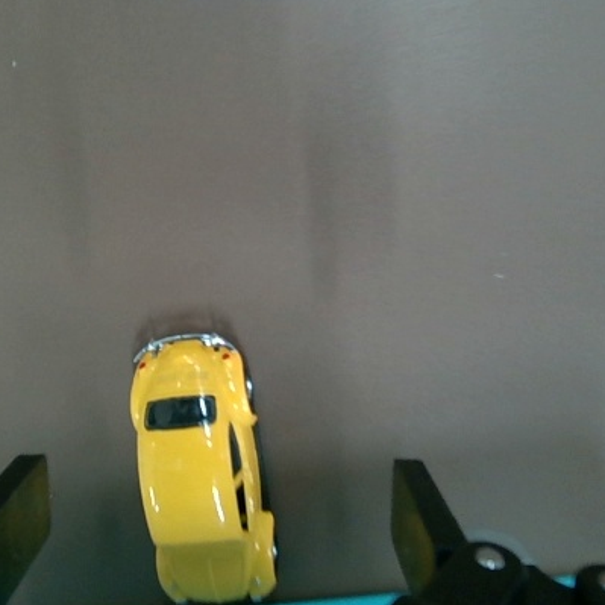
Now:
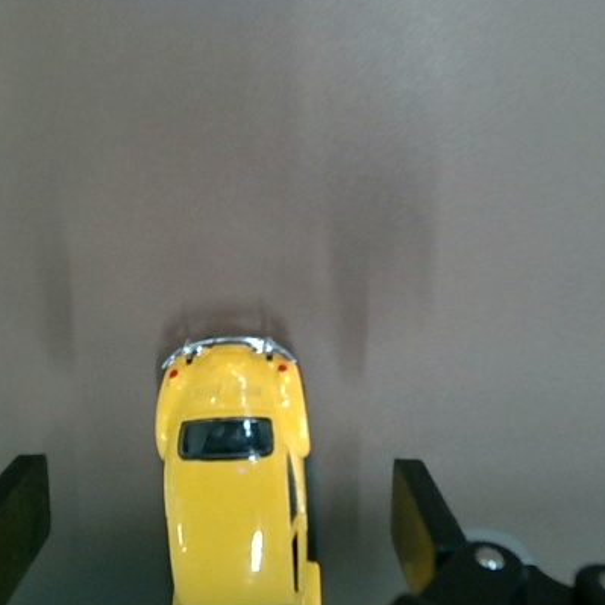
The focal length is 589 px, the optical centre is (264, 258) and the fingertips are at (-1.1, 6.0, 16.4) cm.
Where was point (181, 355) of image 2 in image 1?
[147, 351]
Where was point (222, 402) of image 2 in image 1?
[178, 385]
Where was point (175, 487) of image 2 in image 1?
[145, 454]
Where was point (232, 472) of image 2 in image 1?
[186, 438]
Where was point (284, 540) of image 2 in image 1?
[230, 491]
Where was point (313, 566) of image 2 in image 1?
[266, 515]
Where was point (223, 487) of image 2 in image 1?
[179, 450]
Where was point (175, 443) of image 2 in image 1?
[143, 418]
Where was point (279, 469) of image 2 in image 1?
[222, 434]
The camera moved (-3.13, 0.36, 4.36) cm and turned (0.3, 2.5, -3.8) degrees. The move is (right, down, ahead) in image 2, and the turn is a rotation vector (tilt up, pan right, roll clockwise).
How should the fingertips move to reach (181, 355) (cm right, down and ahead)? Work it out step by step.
In image 1: (147, 351)
Lens distortion: small
Corrected for the turn = (147, 351) rotated by (-0.3, -2.5, 3.8) degrees = (114, 346)
Shift in x = 114 - 181 = -67 px
Pixels from centre = 114 - 264 = -150 px
Depth = (focal length × move right - pixels from centre × move ahead) / shift = (589 × (-3.13) - (-150) × 4.36) / (-67) = (-1843.57 - (-654)) / (-67) = -1189.57 / (-67) = 17.8 cm
Right of the camera = (x - centre x) × depth / focal length = (181 - 264) × 17.8 / 589 = -2.5 cm
Down from the camera = (y - centre y) × depth / focal length = (355 - 258) × 17.8 / 589 = 2.9 cm
Offset = (right, down, depth) - fingertips = (-2.5, 2.9, 17.8) - (-1.1, 6.0, 16.4) = (-1.4, -3.1, 1.4) cm
Between the fingers? no
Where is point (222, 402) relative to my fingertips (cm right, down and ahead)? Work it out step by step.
In image 1: (178, 385)
Lens distortion: small
Corrected for the turn = (178, 385) rotated by (-0.3, -2.5, 3.8) degrees = (143, 382)
Shift in x = 143 - 222 = -79 px
Pixels from centre = 143 - 264 = -121 px
Depth = (focal length × move right - pixels from centre × move ahead) / shift = (589 × (-3.13) - (-121) × 4.36) / (-79) = (-1843.57 - (-527.56)) / (-79) = -1316.01 / (-79) = 16.7 cm
Right of the camera = (x - centre x) × depth / focal length = (222 - 264) × 16.7 / 589 = -1.2 cm
Down from the camera = (y - centre y) × depth / focal length = (402 - 258) × 16.7 / 589 = 4.1 cm
Offset = (right, down, depth) - fingertips = (-1.2, 4.1, 16.7) - (-1.1, 6.0, 16.4) = (-0.1, -1.9, 0.3) cm
Between the fingers? no
